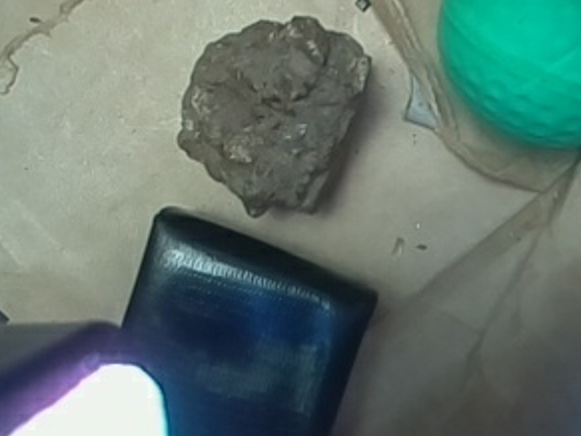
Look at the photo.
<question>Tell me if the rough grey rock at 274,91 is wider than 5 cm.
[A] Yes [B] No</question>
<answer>B</answer>
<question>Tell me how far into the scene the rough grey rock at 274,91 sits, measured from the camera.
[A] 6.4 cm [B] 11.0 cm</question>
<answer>B</answer>
